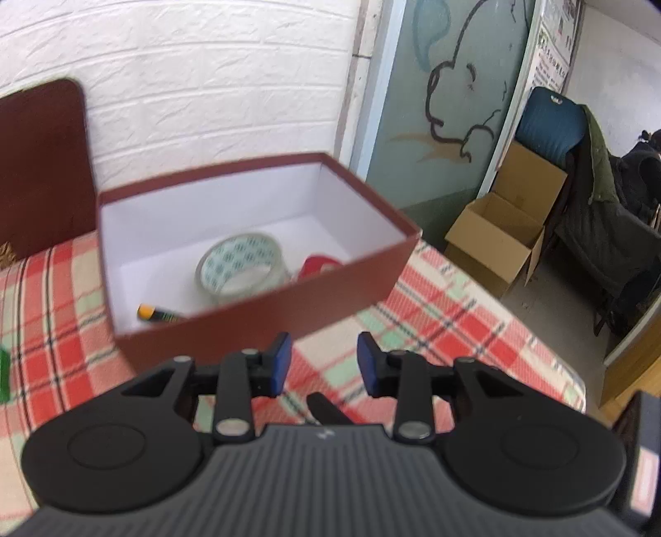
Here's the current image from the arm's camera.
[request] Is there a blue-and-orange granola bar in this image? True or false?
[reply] False.
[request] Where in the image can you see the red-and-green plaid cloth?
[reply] <450, 330>
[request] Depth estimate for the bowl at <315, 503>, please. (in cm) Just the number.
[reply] No bowl in view.
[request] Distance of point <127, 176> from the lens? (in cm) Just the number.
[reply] 39.9
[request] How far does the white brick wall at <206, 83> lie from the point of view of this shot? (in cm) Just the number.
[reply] 39.2
